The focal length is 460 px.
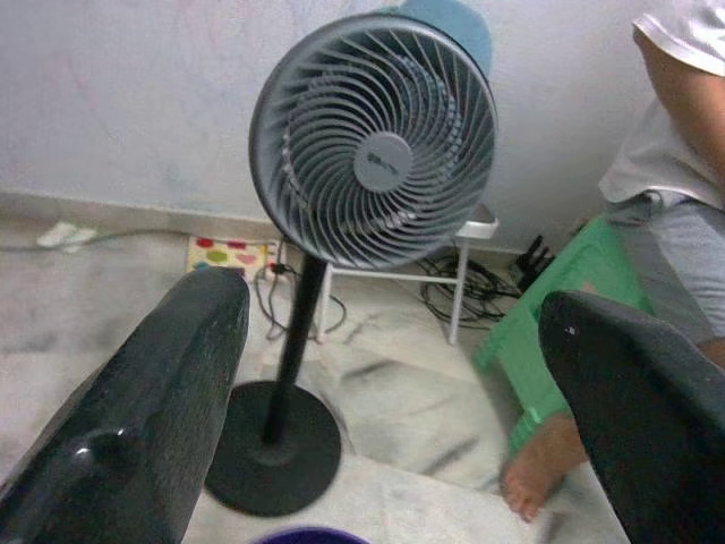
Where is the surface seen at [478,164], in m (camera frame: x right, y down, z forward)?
(0.123, -0.118, 0.496)

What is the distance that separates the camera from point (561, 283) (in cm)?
103.0

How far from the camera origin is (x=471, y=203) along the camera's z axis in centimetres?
51.5

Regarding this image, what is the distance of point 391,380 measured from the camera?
3.619 ft

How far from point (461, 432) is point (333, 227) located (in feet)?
2.396

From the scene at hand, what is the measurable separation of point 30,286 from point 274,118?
0.850 metres

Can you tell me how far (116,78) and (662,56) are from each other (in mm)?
1061

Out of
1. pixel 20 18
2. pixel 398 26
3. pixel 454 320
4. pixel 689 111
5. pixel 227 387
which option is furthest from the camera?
pixel 454 320

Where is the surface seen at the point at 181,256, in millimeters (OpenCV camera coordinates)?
(-477, -45, 1198)

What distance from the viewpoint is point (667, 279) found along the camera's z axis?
751mm

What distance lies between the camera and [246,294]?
0.095 meters

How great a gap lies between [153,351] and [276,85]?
1.333 feet

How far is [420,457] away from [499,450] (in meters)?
0.204

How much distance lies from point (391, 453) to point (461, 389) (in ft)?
0.942

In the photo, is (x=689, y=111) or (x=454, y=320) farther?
(x=454, y=320)

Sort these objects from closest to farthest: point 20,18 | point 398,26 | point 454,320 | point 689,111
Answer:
point 398,26
point 689,111
point 20,18
point 454,320

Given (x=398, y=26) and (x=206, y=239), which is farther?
(x=206, y=239)

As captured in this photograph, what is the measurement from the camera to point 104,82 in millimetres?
1006

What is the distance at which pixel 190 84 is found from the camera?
106.4 centimetres

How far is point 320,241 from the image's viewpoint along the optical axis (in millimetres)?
504

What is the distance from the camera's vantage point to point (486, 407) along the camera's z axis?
113.2cm

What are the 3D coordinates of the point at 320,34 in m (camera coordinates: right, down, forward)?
(-0.040, -0.214, 0.408)

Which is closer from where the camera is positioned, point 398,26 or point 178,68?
point 398,26
